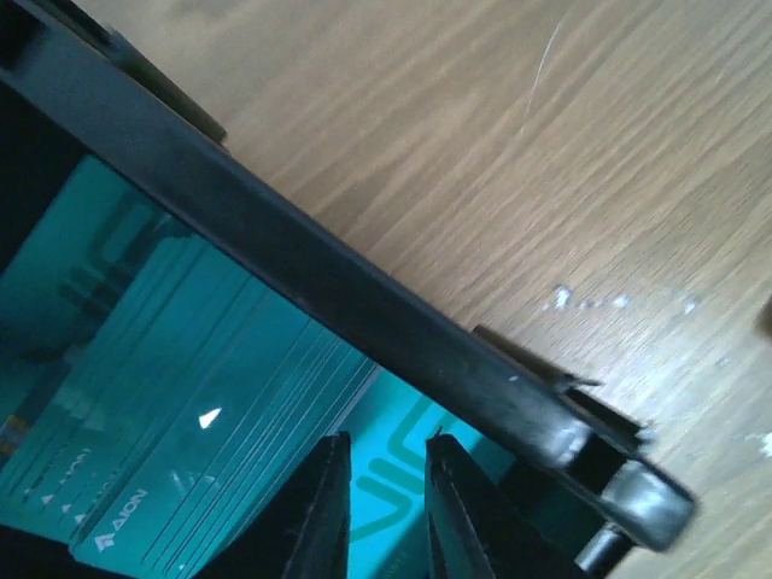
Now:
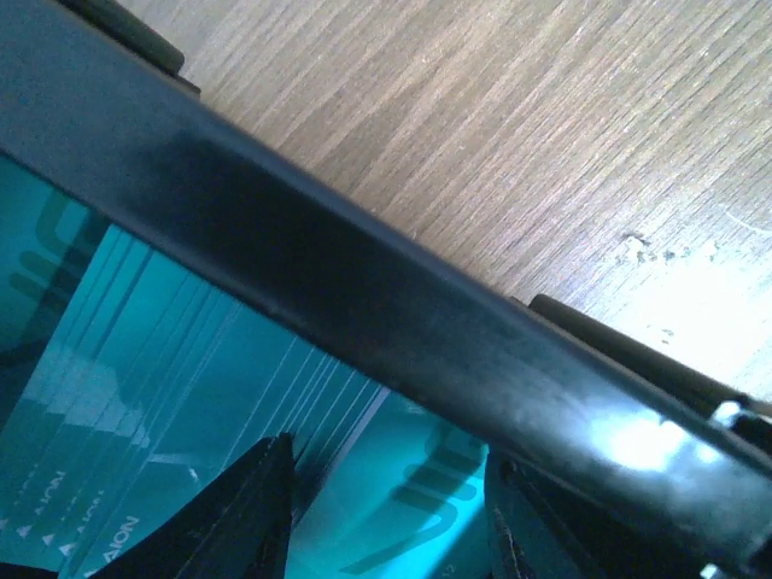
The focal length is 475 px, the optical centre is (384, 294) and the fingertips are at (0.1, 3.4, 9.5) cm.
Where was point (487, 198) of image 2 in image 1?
[448, 250]
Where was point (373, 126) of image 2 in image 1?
[361, 188]
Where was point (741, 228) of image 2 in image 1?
[645, 286]
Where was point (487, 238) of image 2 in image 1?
[447, 281]
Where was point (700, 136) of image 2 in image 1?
[613, 214]
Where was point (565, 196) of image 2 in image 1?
[509, 252]
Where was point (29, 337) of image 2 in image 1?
[70, 337]
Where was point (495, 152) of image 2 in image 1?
[455, 215]
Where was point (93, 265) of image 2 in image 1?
[133, 280]
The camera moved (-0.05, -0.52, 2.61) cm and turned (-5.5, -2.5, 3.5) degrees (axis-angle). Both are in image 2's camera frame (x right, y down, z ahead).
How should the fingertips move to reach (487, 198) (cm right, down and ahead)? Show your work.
Match in image 1: (448, 250)
Lens distortion: small
With the camera's turn undone = (448, 250) rotated by (5.5, 2.5, -3.5) degrees = (466, 198)
Parallax in x = 466 - 487 = -21 px
Pixels from centre = 466 - 384 = 82 px
Depth = (focal length * move right - pixels from centre * move ahead) / parallax = (475 * (-0.05) - 82 * 2.61) / (-21) = (-23.75 - 214.02) / (-21) = -237.77 / (-21) = 11.3 cm
Right of the camera = (x - centre x) * depth / focal length = (487 - 384) * 11.3 / 475 = 2.5 cm
Down from the camera = (y - centre y) * depth / focal length = (198 - 294) * 11.3 / 475 = -2.3 cm
From the fingertips = (right, down, depth) - fingertips = (2.5, -2.3, 11.3) - (0.1, 3.4, 9.5) = (2.4, -5.7, 1.8) cm
Between the fingers? no
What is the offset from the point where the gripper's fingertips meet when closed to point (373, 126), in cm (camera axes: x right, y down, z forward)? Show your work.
Match in image 1: (361, 188)
Lens distortion: small
With the camera's turn undone = (361, 188) rotated by (5.5, 2.5, -3.5) degrees = (373, 140)
Parallax in y = 140 - 126 = 14 px
Pixels from centre = 140 - 294 = -154 px
Depth = (focal length * move down - pixels from centre * move ahead) / parallax = (475 * (-0.52) - (-154) * 2.61) / 14 = (-247 - (-401.94)) / 14 = 154.94 / 14 = 11.1 cm
Right of the camera = (x - centre x) * depth / focal length = (373 - 384) * 11.1 / 475 = -0.3 cm
Down from the camera = (y - centre y) * depth / focal length = (126 - 294) * 11.1 / 475 = -3.9 cm
From the fingertips = (right, down, depth) - fingertips = (-0.3, -3.9, 11.1) - (0.1, 3.4, 9.5) = (-0.4, -7.3, 1.6) cm
Between the fingers? no
